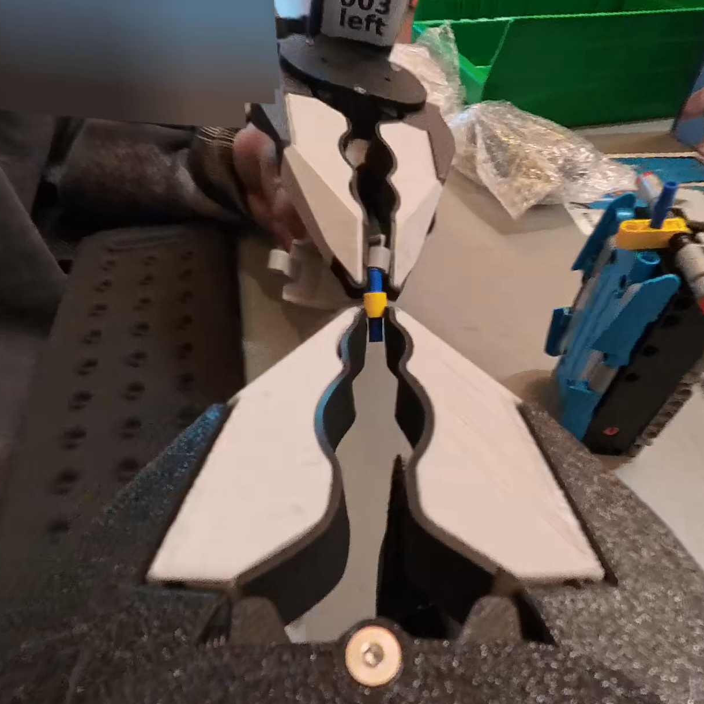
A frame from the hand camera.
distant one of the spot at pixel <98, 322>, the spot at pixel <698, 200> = The spot at pixel <98, 322>.
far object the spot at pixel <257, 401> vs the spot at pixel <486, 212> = The spot at pixel <486, 212>.
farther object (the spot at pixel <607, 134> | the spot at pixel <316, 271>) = The spot at pixel <607, 134>.
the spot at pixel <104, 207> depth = 0.331 m.
